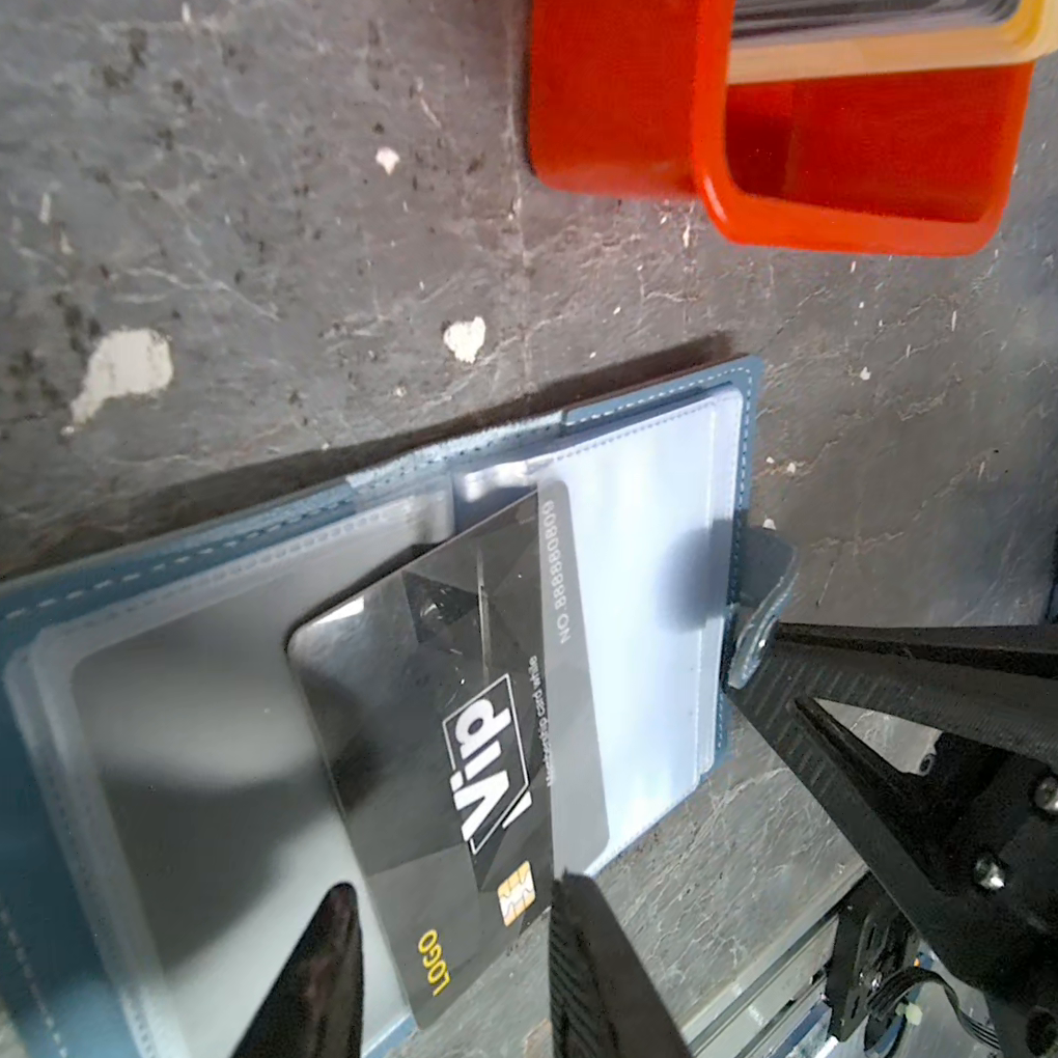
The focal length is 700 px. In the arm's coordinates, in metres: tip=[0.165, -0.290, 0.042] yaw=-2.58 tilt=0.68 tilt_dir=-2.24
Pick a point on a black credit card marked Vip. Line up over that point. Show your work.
Black credit card marked Vip: pixel (480, 731)
Spot straight below the gripper: (364, 837)
Gap right in the image ≈ 0.023 m
Gap up in the image ≈ 0.010 m
Image right, in the arm's axes = (cos(yaw), sin(yaw)) = (cos(-2.58), sin(-2.58)) = (-0.846, -0.533)
Image up, in the arm's axes = (-sin(yaw), cos(yaw)) = (0.533, -0.846)
Move = gap right × image right + gap up × image up = 0.023 × (-0.846, -0.533) + 0.010 × (0.533, -0.846) = (-0.014, -0.021) m
Target = tip + move = (0.165, -0.290) + (-0.014, -0.021) = (0.151, -0.311) m
Length of the move = √((-0.014)² + (-0.021)²) = 0.025 m
Lined up to begin with (within 0.02 m)? 0.025 ≥ 0.02, so no
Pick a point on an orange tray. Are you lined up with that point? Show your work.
Orange tray: pixel (625, 109)
Spot straight below the gripper: (364, 837)
Gap right in the image ≈ 0.028 m
Gap up in the image ≈ 0.099 m
Image right, in the arm's axes = (cos(yaw), sin(yaw)) = (cos(-2.58), sin(-2.58)) = (-0.846, -0.533)
Image up, in the arm's axes = (-sin(yaw), cos(yaw)) = (0.533, -0.846)
Move = gap right × image right + gap up × image up = 0.028 × (-0.846, -0.533) + 0.099 × (0.533, -0.846) = (0.029, -0.099) m
Target = tip + move = (0.165, -0.290) + (0.029, -0.099) = (0.194, -0.389) m
Length of the move = √(0.029² + (-0.099)²) = 0.103 m
Lined up (within 0.02 m)? 0.103 ≥ 0.02, so no
